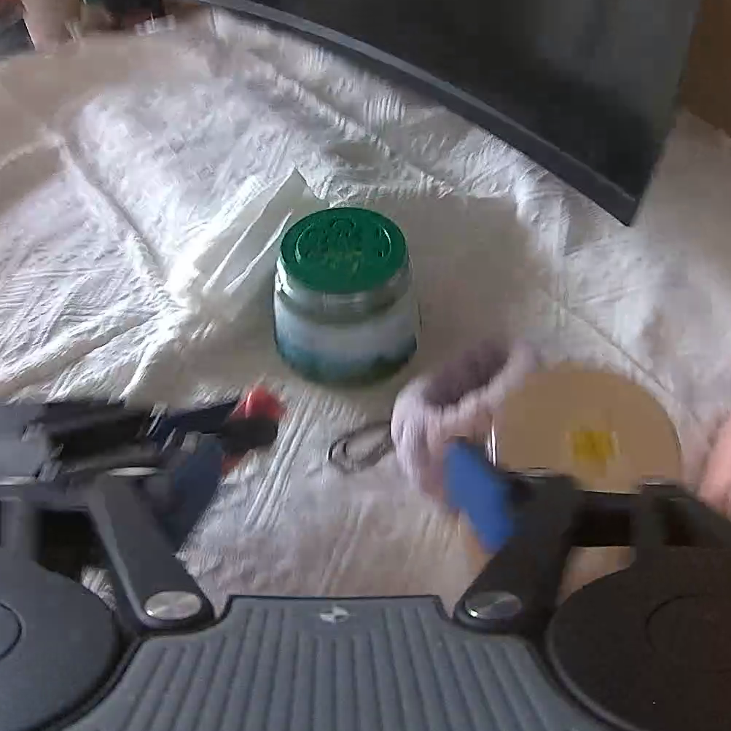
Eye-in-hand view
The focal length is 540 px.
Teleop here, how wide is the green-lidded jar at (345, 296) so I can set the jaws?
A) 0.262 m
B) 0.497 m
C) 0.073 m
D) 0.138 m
C)
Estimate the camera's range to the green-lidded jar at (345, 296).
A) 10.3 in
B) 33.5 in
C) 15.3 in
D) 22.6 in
A)
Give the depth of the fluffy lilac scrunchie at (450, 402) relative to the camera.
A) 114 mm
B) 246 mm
B)
